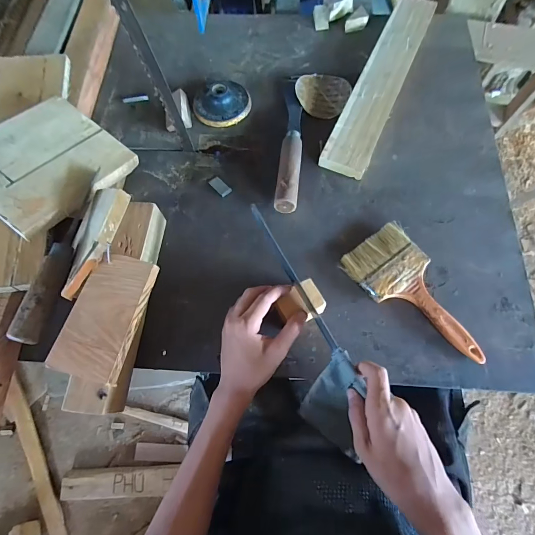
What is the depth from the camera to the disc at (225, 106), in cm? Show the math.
Opposite edges: (192, 104), (251, 104)
Physical span across the line of sight: about 9.4 cm
Apparent span = 251 - 192 = 59 px
Focal length: about 320 px
Depth = focal length * physical span / apparent span = 320 * 9.4 / 59 = 51.0 cm
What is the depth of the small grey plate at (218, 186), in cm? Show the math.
Opposite edges: (211, 178), (228, 194)
Physical span across the line of sight: about 3.4 cm
Apparent span = sqrt((228 - 211)^2 + (194 - 178)^2) = 23 px
Depth = focal length * physical span / apparent span = 320 * 3.4 / 23 = 47.3 cm
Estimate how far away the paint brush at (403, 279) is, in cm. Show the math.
Opposite edges: (364, 240), (485, 362)
Physical span across the line of sight: about 21.1 cm
Apparent span = sqrt((485 - 364)^2 + (362 - 240)^2) = 172 px
Depth = focal length * physical span / apparent span = 320 * 21.1 / 172 = 39.3 cm
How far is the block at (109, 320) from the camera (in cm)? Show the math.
Opposite edges: (127, 256), (79, 378)
Physical span across the line of sight: about 14.2 cm
Apparent span = sqrt((127 - 79)^2 + (378 - 256)^2) = 131 px
Depth = focal length * physical span / apparent span = 320 * 14.2 / 131 = 34.7 cm
